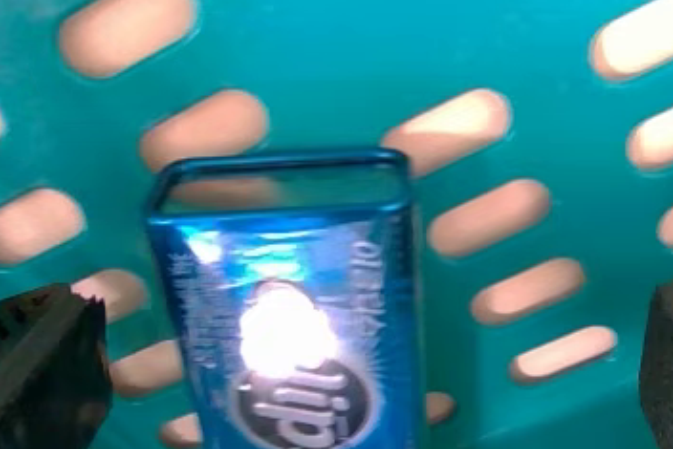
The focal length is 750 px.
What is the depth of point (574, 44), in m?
0.12
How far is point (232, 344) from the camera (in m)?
0.12
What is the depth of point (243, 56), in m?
0.12
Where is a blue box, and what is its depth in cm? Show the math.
Pixel: (283, 253)
Edge pixels: (186, 367), (417, 352)
Apparent span = √((417 - 186)² + (367 - 352)²) = 231 px
Actual span ≈ 3.7 cm
Depth = focal length × actual span / apparent span = 750 × 3.7 / 231 = 12.0 cm
